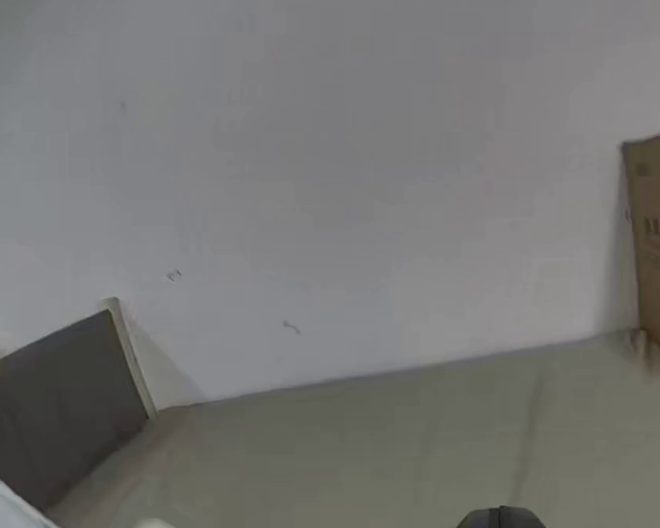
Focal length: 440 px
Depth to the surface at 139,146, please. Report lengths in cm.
Approximately 129.3 centimetres.

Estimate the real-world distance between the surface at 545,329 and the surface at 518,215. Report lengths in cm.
I get 30.4 centimetres.

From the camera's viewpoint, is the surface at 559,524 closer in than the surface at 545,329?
Yes

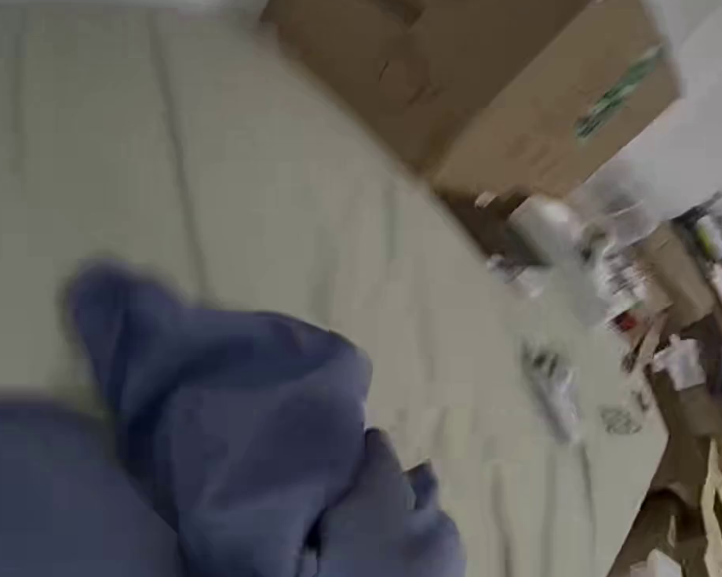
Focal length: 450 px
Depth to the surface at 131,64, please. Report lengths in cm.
Approximately 47.4 centimetres.

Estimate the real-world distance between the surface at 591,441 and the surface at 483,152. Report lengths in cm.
I get 46.0 centimetres.

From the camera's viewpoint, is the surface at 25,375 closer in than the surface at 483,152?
Yes

